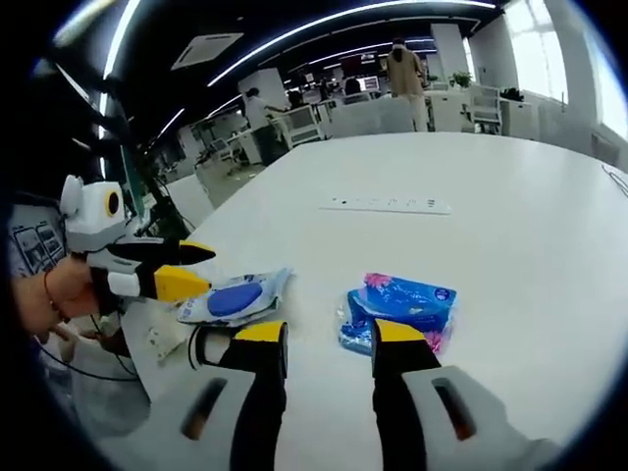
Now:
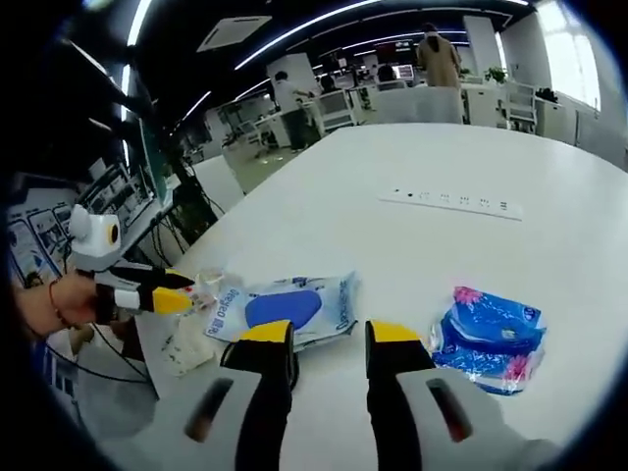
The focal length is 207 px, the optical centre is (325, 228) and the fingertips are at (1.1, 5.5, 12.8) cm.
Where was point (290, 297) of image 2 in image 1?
[241, 289]
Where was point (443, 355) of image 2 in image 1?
[354, 329]
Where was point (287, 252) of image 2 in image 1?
[242, 256]
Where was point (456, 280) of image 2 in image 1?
[371, 268]
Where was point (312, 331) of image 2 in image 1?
[251, 309]
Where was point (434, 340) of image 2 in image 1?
[342, 314]
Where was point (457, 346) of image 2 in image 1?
[366, 322]
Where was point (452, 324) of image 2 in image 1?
[356, 301]
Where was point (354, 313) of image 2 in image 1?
[279, 295]
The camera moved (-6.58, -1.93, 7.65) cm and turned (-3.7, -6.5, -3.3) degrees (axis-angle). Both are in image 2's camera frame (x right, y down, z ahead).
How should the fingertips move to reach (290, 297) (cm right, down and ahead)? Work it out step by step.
Match in image 1: (241, 289)
Lens distortion: too large to triangulate
Estimated depth ≈ 26.6 cm
Right of the camera ≈ -4.7 cm
Down from the camera ≈ 9.4 cm
Offset = (right, down, depth) - fingertips = (-4.7, 9.4, 26.6) - (1.1, 5.5, 12.8) = (-5.8, 3.9, 13.8) cm
Between the fingers? no
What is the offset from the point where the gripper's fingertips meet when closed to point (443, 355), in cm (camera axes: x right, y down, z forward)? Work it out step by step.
Match in image 1: (354, 329)
Lens distortion: too large to triangulate
Estimated depth ≈ 15.5 cm
Right of the camera ≈ 11.9 cm
Down from the camera ≈ 12.9 cm
Offset = (right, down, depth) - fingertips = (11.9, 12.9, 15.5) - (1.1, 5.5, 12.8) = (10.8, 7.4, 2.7) cm
Between the fingers? no
